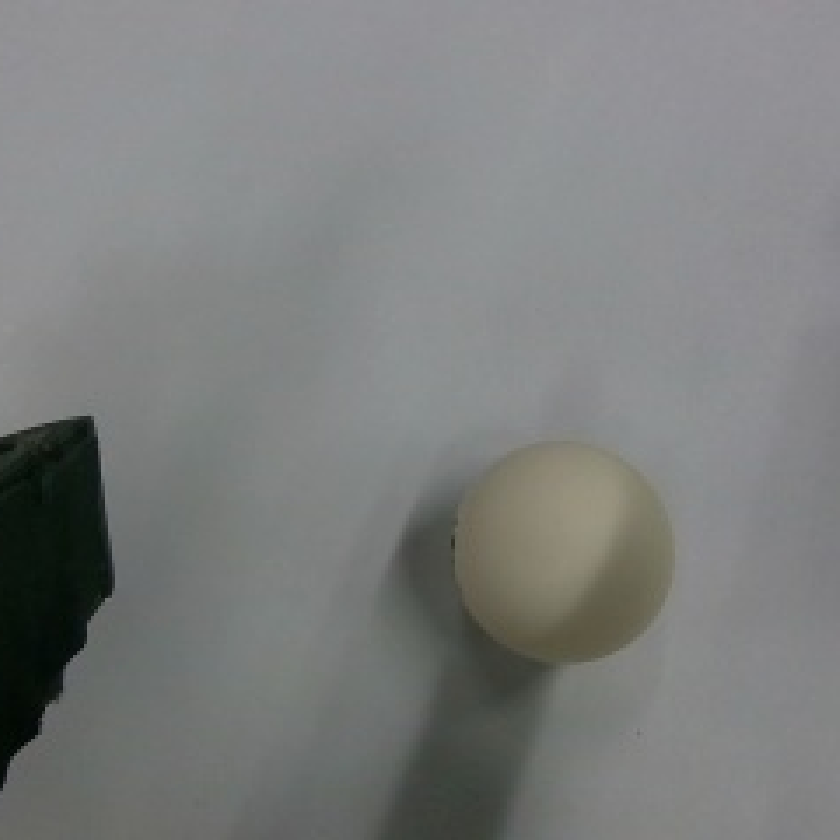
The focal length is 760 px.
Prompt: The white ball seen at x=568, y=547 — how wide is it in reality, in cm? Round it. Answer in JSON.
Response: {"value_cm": 4}

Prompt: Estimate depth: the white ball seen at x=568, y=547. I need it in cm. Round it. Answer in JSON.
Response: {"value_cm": 12}

